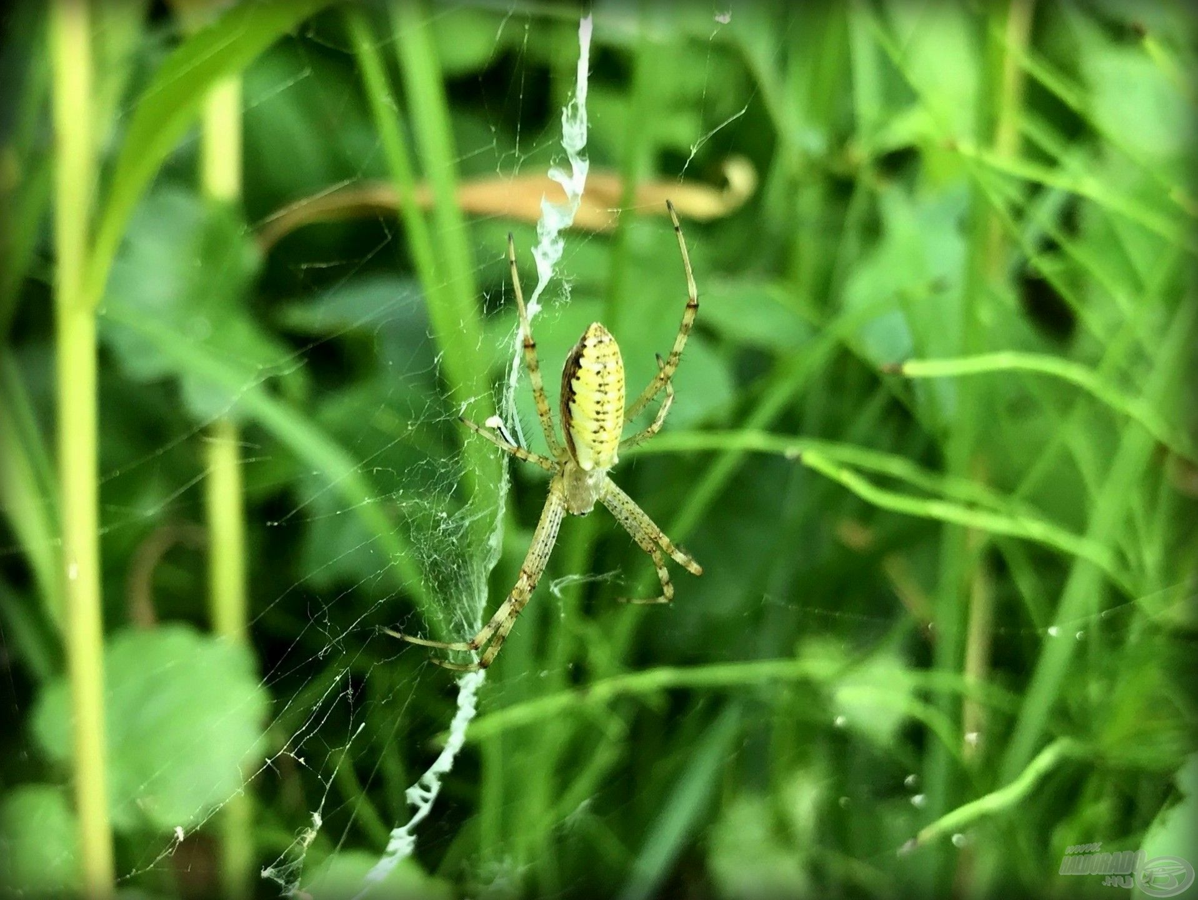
| viewer distance to the blade of grass at 701,683 | 13.3cm. |
| viewer distance to the yellow spider at 581,457 | 11.8cm. |
| viewer distance to point 761,504 | 14.2cm. |
| viewer distance to point 885,726 | 13.9cm. |
| viewer distance to point 852,635 | 14.3cm. |
| viewer distance to point 86,691 | 10.6cm. |
